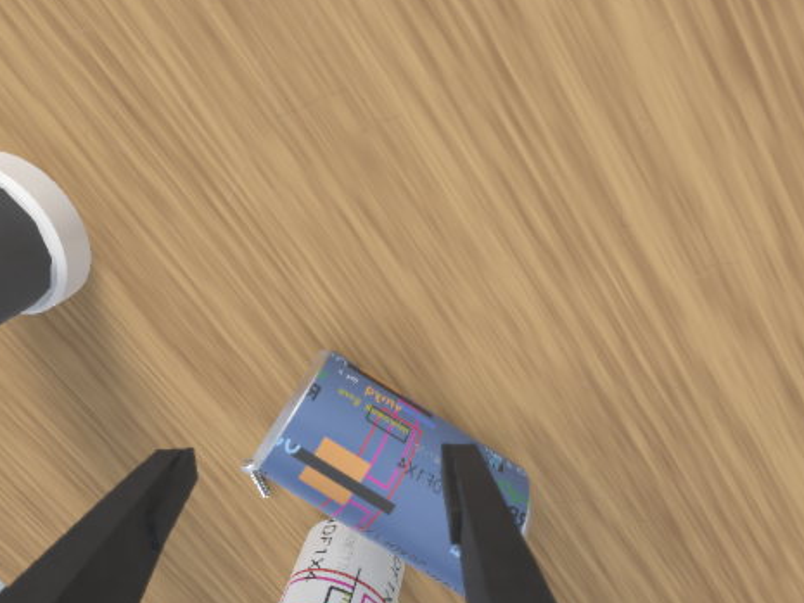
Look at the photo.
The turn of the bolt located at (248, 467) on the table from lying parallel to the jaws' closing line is 72°.
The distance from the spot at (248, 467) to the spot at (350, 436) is 0.126m.
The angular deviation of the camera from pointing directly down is 32°.
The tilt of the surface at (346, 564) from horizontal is 90°.
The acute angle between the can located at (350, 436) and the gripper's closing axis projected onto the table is 30°.
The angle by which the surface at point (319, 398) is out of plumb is 27°.
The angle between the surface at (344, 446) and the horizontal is 42°.
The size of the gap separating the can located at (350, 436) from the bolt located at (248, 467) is 0.057m.
